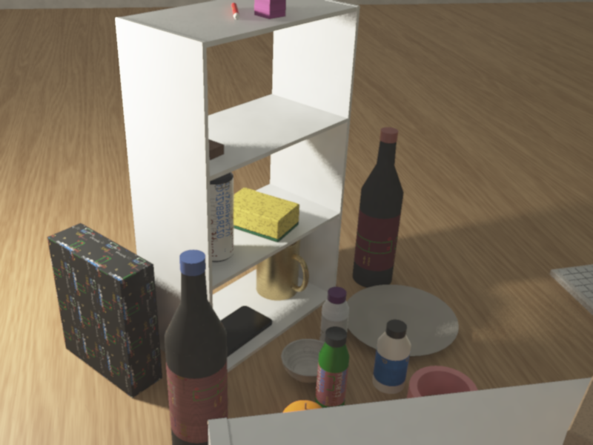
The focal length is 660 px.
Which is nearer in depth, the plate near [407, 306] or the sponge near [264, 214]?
sponge
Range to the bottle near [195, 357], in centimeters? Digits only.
78.6
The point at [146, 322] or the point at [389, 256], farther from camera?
point at [389, 256]
